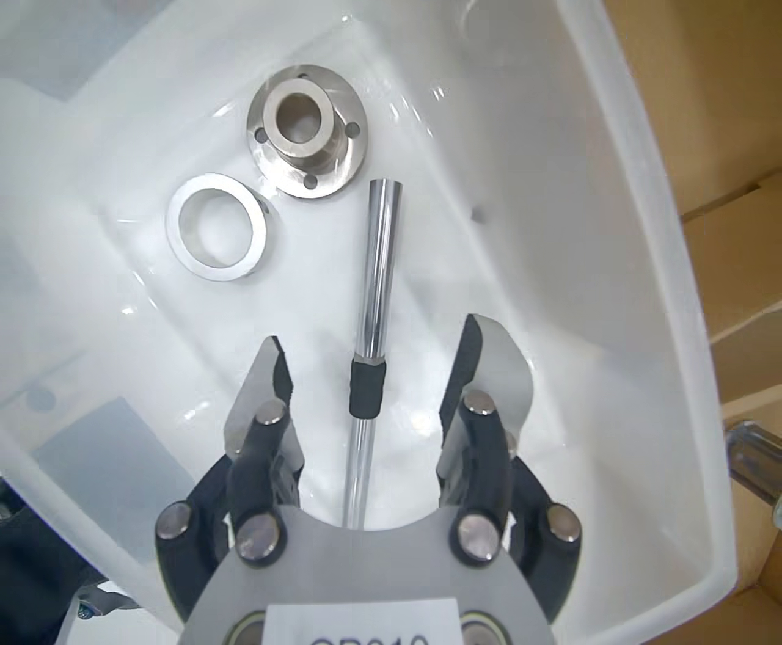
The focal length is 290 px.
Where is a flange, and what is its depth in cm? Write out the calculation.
Location: (300, 131)
Edge pixels: (307, 65), (307, 197)
Span in the image = 197 - 65 = 132 px
Physical span ≈ 6.2 cm
Depth = focal length · physical span / span in the image = 290 · 6.2 / 132 = 13.6 cm
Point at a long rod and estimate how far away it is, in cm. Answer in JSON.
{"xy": [383, 191], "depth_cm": 14.2}
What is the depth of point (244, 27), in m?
0.130
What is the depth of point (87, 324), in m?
0.161
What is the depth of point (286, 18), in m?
0.129
